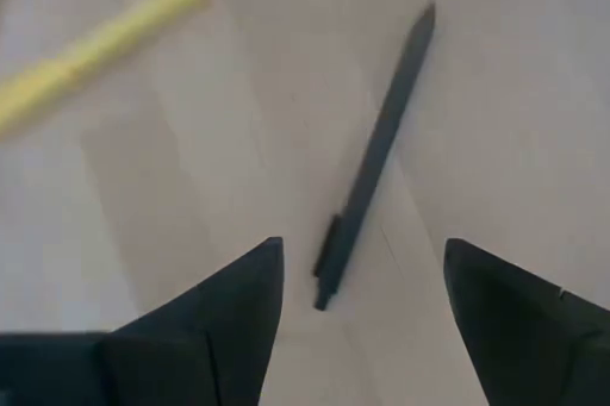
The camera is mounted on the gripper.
Input: How far the fingers are from the yellow marker?
Output: around 17.4 cm
Input: How far the fingers are from the black pen?
Output: around 7.4 cm
